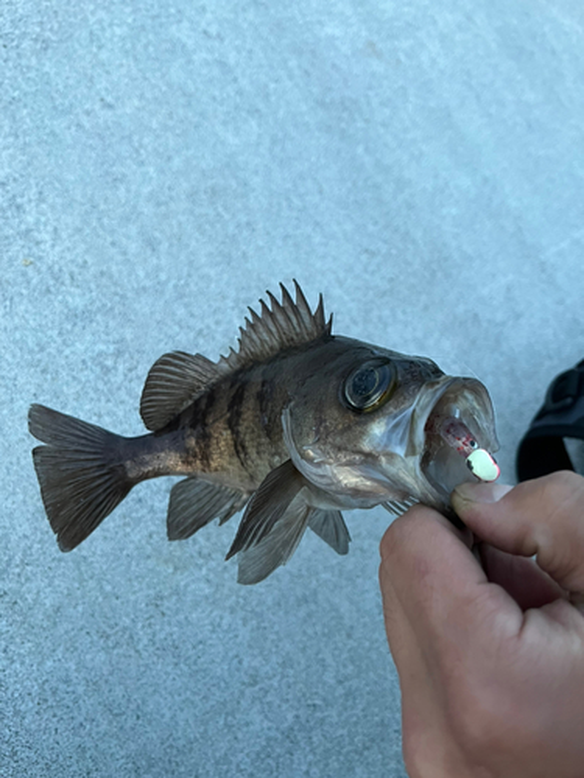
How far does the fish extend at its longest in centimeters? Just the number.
14.5
